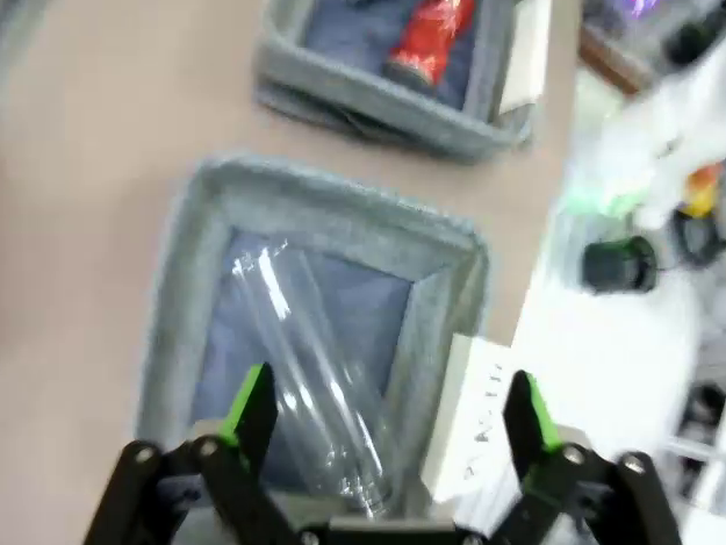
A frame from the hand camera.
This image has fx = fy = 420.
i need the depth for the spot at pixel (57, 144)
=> ~31.5 cm
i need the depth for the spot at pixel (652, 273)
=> ~49.3 cm
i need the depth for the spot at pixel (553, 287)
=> ~55.8 cm
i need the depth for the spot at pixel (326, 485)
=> ~34.1 cm
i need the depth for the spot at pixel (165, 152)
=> ~33.5 cm
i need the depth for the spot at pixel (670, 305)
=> ~60.4 cm
